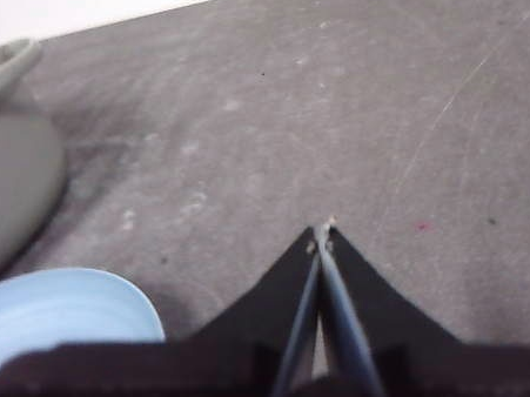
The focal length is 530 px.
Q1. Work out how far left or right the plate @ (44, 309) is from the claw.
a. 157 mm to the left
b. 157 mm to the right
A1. a.

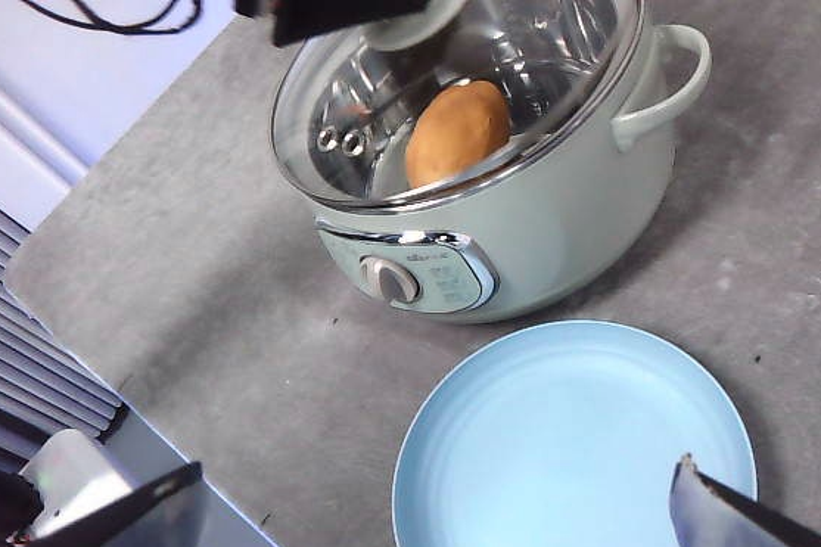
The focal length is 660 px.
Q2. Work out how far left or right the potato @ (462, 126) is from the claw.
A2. 14 mm to the right.

